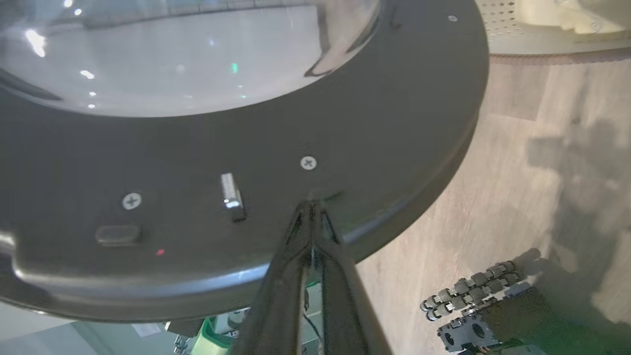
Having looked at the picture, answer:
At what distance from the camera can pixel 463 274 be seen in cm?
58.7

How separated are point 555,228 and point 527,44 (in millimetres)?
294

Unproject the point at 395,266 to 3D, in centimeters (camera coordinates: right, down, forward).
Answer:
(29.5, 31.5, 86.5)

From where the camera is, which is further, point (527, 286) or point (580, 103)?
point (527, 286)

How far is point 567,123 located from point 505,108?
0.105 meters

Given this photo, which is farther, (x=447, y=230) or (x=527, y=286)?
(x=447, y=230)

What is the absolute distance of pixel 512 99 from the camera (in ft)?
1.376

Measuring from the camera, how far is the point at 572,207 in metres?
0.352

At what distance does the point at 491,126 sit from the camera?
0.465 metres

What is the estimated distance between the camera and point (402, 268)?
33.07 inches

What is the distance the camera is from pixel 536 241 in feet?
1.353

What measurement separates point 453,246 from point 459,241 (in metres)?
0.031

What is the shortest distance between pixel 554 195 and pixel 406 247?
49.1 cm

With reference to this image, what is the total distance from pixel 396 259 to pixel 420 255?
13.1 cm

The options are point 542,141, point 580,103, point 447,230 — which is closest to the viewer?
point 580,103

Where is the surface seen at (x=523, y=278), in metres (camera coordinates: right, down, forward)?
(0.396, 0.188, 0.439)

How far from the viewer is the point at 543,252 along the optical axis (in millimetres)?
402

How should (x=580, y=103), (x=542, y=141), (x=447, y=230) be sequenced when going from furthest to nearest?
(x=447, y=230) > (x=542, y=141) > (x=580, y=103)

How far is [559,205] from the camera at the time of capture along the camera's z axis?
36.9cm

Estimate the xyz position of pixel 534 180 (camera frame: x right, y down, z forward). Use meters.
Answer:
(0.381, 0.003, 0.402)

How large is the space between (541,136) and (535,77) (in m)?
0.098

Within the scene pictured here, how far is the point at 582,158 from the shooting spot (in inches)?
13.05
